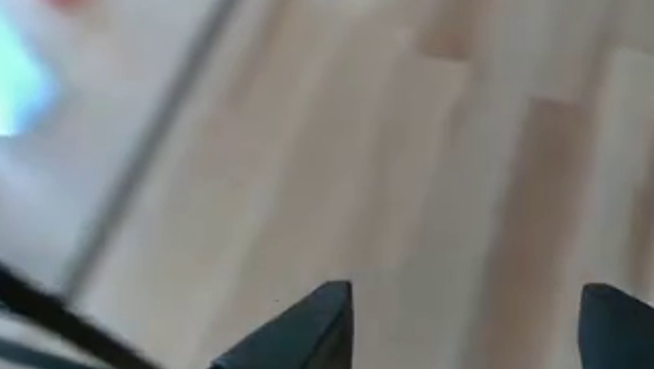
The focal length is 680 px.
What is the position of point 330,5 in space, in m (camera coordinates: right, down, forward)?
(0.004, -0.124, 0.476)

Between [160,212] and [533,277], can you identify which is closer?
[533,277]

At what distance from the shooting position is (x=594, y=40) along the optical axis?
0.411 meters

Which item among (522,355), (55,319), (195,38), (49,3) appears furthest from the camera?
(522,355)

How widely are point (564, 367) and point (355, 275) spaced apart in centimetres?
11.9

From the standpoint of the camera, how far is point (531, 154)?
0.381 metres

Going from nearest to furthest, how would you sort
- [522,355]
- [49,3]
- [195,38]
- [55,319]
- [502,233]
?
1. [55,319]
2. [195,38]
3. [49,3]
4. [522,355]
5. [502,233]

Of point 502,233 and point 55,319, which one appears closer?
point 55,319

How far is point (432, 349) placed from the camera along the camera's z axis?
0.338 m

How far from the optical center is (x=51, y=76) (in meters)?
0.278

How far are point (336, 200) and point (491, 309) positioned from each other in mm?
110

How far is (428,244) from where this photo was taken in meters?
0.368

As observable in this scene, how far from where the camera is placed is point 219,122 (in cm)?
44.4

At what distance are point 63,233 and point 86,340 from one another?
0.037 metres

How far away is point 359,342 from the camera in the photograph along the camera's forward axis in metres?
0.349

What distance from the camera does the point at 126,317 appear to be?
388 millimetres

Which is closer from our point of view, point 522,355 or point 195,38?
point 195,38

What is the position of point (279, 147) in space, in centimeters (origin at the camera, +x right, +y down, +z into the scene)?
(-2.7, -2.2, 42.3)

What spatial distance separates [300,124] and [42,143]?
0.620 feet

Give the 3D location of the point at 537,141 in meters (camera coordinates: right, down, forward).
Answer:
(0.123, -0.025, 0.384)

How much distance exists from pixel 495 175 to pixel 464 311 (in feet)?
0.273

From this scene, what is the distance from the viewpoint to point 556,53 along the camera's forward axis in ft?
1.353
